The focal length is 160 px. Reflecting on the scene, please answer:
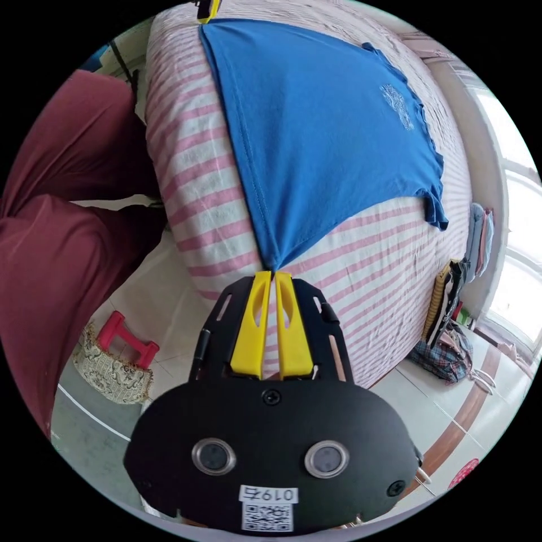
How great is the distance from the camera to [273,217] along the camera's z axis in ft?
0.506

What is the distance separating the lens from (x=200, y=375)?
5.6cm

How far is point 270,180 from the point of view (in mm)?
143

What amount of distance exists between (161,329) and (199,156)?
3.014ft

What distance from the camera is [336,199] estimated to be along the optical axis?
0.178 m

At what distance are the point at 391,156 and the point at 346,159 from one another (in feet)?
0.414

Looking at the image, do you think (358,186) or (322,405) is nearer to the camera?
(322,405)

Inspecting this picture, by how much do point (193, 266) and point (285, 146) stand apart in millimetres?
166

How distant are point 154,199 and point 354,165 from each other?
0.664 metres

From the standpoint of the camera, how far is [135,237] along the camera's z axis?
267mm

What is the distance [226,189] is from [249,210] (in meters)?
0.030

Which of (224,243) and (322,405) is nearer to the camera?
(322,405)

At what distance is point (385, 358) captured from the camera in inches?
15.35

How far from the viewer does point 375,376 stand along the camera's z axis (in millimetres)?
419

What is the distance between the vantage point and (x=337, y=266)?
21.2 centimetres

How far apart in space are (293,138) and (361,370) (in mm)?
513

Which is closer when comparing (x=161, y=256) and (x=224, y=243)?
(x=224, y=243)

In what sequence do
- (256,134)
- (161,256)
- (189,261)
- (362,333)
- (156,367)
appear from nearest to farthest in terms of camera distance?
1. (256,134)
2. (189,261)
3. (362,333)
4. (161,256)
5. (156,367)

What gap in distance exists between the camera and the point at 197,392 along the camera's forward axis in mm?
44

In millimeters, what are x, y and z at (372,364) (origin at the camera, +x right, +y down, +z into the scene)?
(294, 259, 365)

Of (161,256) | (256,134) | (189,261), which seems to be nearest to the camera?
(256,134)

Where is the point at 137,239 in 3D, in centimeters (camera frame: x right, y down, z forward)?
(-30.6, -8.1, 27.6)

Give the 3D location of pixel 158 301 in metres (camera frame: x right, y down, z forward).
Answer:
(-0.584, 0.134, 0.687)
